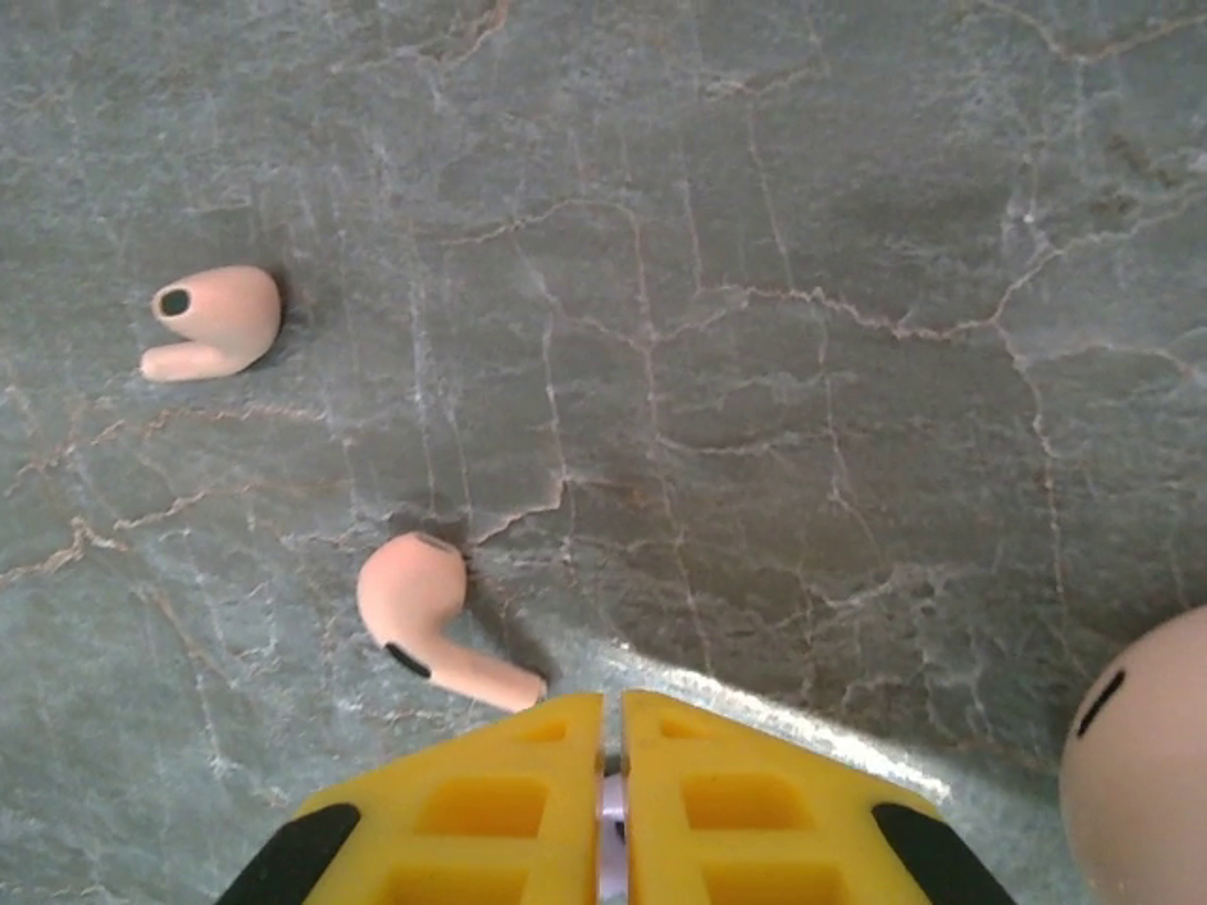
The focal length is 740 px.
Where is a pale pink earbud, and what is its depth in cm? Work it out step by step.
Pixel: (412, 583)
Opposite edges: (383, 545), (486, 703)
Apparent size = √((486 − 383)² + (703 − 545)²) = 189 px
Physical size ≈ 2.8 cm
Depth = focal length × physical size / apparent size = 740 × 2.8 / 189 = 11.0 cm
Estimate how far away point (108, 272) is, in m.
0.127
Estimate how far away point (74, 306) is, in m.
0.131
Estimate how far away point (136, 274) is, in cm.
12.5
